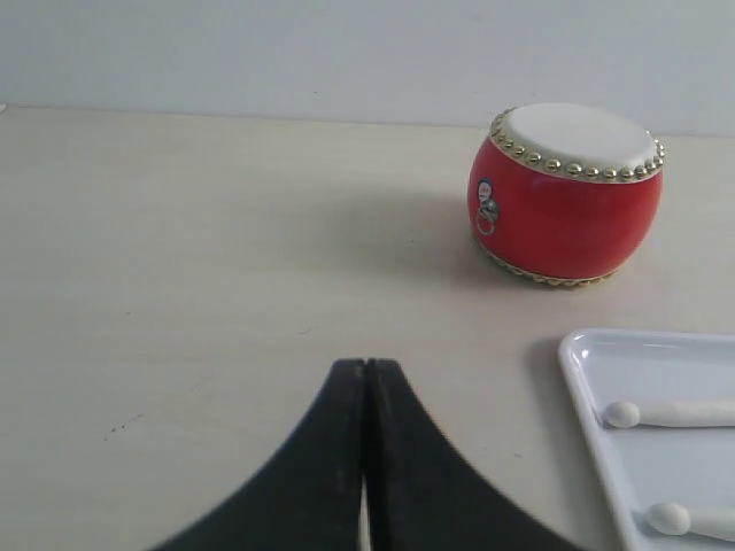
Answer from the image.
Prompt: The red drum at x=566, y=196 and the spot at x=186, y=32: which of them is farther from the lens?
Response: The spot at x=186, y=32

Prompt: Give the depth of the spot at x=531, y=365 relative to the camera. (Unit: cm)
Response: Approx. 37.0 centimeters

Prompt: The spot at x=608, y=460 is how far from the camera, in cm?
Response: Approx. 30.4 centimeters

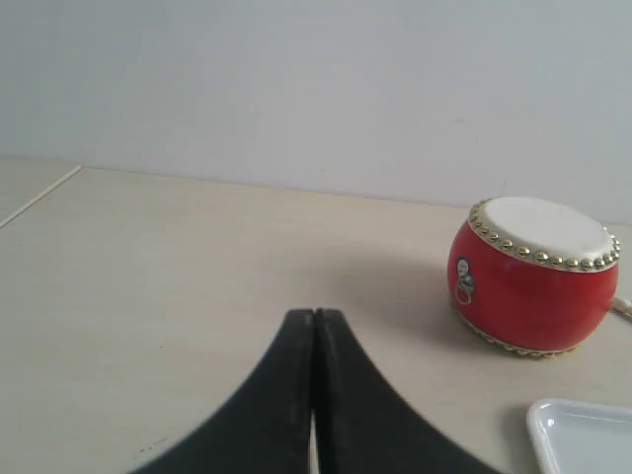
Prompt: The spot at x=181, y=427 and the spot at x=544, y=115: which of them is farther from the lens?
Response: The spot at x=544, y=115

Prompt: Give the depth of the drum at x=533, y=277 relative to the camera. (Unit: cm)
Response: Approx. 39.1 centimeters

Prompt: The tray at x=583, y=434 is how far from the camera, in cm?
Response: Approx. 36.0 centimeters

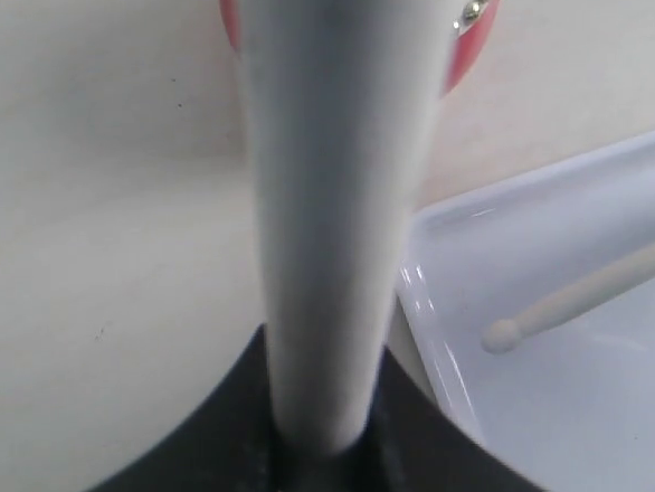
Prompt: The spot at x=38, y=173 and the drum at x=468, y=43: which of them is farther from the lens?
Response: The spot at x=38, y=173

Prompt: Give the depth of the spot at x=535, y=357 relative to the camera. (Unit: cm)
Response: Approx. 31.0 centimeters

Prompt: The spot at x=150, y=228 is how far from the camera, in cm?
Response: Approx. 31.8 centimeters

